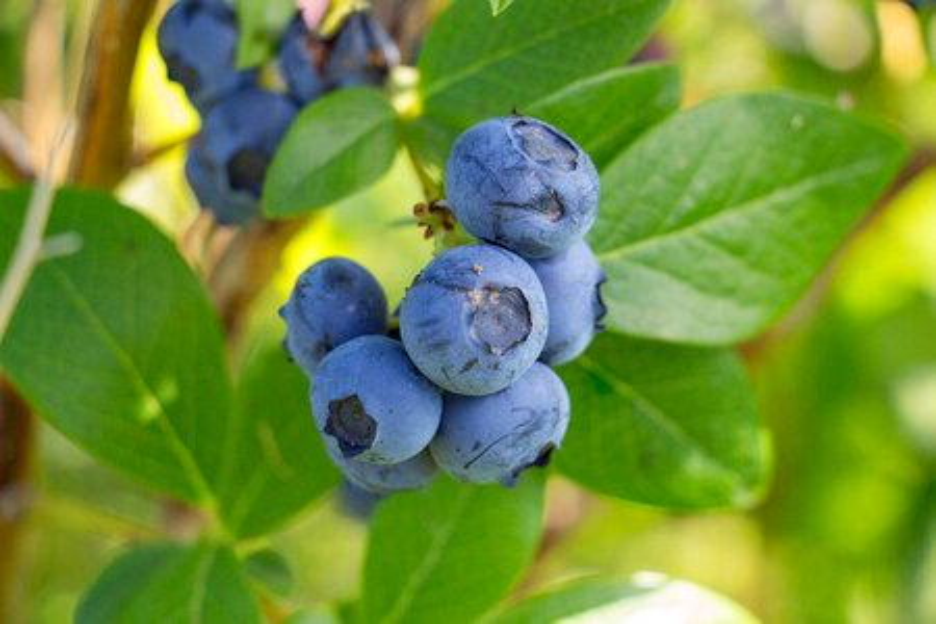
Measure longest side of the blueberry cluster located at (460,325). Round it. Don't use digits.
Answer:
Four centimetres.
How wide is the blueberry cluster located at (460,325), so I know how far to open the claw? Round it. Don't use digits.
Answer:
Three centimetres.
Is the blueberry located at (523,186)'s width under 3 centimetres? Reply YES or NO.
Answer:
YES.
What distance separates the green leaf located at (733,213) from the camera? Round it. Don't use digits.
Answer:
Twenty-eight centimetres.
